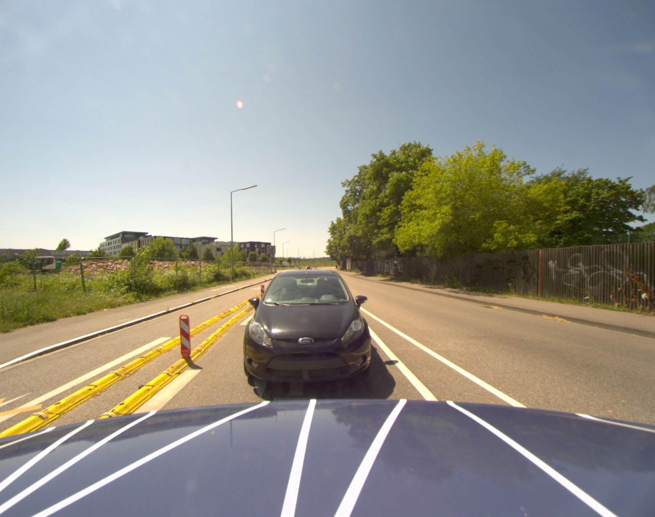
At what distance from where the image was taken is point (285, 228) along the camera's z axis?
2080 inches

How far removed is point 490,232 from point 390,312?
27.7 ft

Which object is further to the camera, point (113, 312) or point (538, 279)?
point (538, 279)

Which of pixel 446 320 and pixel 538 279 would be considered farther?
pixel 538 279

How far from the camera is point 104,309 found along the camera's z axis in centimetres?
902

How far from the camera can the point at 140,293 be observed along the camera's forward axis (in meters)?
11.7

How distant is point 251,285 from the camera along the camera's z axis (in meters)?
21.4

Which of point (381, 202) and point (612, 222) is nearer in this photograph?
point (381, 202)

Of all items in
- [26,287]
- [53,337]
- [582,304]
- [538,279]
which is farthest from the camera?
[26,287]

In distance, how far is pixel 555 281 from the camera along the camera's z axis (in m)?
10.8

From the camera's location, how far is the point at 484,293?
13.9 meters

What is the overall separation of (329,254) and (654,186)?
63.1m

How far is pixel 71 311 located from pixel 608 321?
52.0ft

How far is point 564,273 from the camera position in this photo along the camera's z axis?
1048cm

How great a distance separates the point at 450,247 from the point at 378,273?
1758cm

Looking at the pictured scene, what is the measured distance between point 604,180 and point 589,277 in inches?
2097

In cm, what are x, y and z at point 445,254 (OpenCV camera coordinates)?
(735, -26, 1718)

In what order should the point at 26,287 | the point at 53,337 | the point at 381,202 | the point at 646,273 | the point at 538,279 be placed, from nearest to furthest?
the point at 53,337, the point at 646,273, the point at 538,279, the point at 26,287, the point at 381,202

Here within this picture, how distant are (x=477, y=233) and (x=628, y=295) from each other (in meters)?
7.22

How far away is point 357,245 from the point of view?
3640 centimetres

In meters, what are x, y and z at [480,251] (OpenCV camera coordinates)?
(8.04, -0.34, 14.58)

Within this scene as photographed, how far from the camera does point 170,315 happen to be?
29.4 ft

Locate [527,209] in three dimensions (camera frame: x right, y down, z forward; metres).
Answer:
(11.47, -2.81, 16.10)
